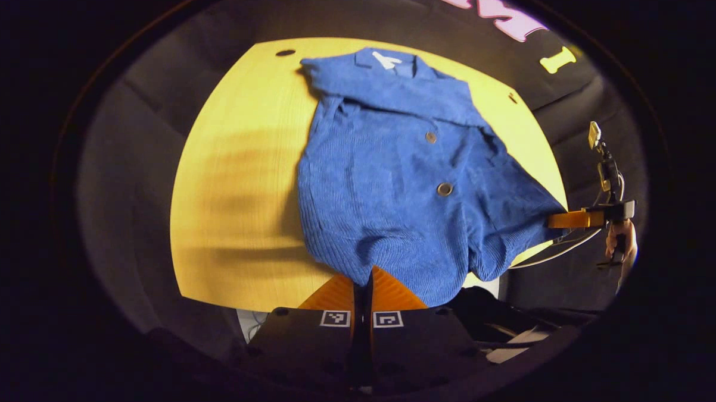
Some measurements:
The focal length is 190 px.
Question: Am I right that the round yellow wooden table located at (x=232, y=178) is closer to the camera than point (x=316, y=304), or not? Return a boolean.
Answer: False

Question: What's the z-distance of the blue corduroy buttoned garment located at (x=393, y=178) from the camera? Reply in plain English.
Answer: It's about 29 cm away.

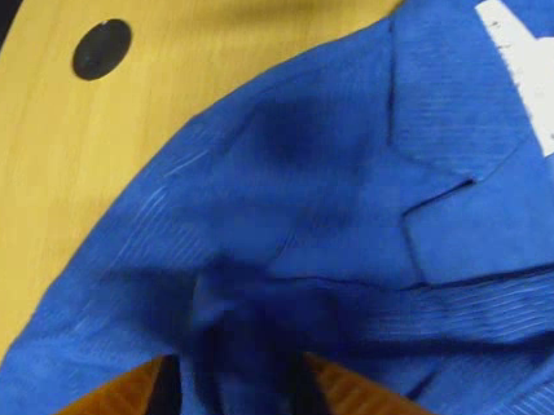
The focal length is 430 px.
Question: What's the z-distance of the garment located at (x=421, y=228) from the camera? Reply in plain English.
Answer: It's about 17 cm away.

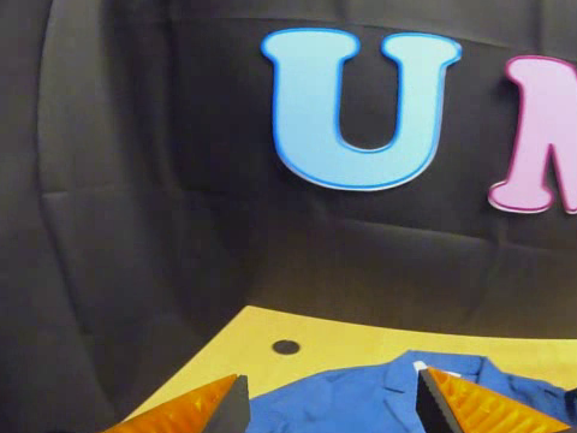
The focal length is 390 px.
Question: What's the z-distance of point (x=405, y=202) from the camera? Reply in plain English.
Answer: It's about 65 cm away.

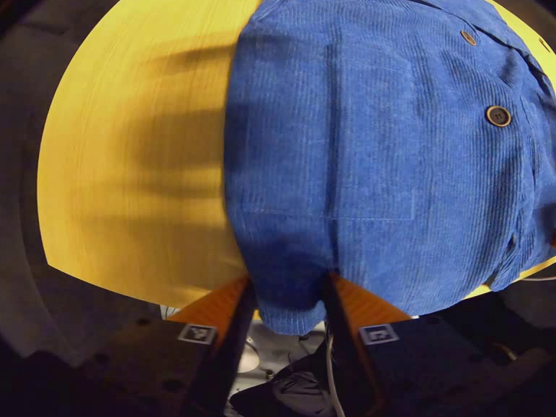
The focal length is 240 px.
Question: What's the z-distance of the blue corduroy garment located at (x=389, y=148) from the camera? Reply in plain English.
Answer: It's about 12 cm away.

